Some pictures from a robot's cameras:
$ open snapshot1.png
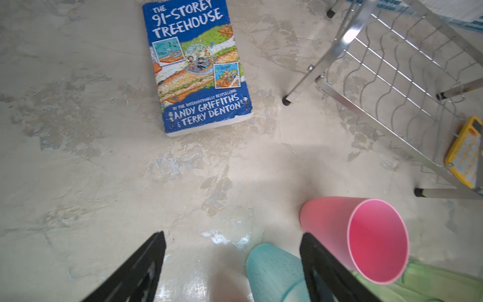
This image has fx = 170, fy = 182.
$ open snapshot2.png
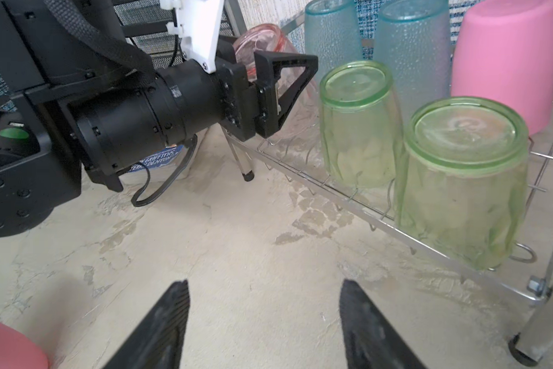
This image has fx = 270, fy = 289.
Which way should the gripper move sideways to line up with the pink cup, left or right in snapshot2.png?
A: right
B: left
A

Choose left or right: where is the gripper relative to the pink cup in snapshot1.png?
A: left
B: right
A

